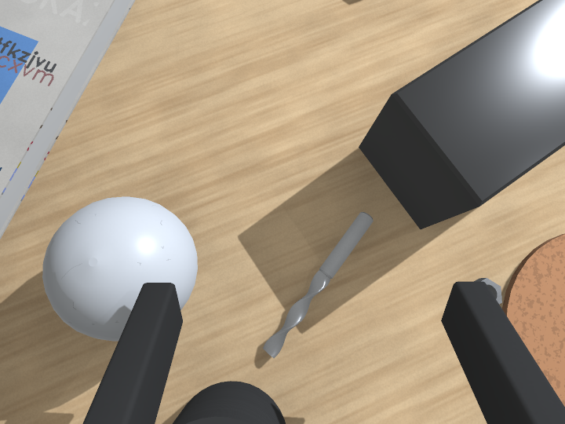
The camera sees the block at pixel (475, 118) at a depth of 14 cm.
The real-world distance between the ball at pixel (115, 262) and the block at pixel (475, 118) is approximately 14 cm.
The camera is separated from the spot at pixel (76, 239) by 13 cm.
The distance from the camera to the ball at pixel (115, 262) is 12 cm.
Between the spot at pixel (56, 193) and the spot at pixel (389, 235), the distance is 17 cm.
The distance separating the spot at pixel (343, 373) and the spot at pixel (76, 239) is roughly 13 cm.
